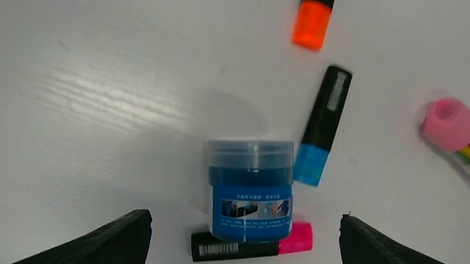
- Along the gripper's pointing direction, would the blue highlighter seen at (319,136) lie beyond a 7 cm advance? Answer yes or no.
= Yes.
- How far left or right of the fingertips is the blue highlighter seen at (319,136)? Use cm.
= 6 to the right
- you're the gripper. is the orange highlighter seen at (316,4) less than 34 cm from your fingertips? Answer yes or no.
= Yes.
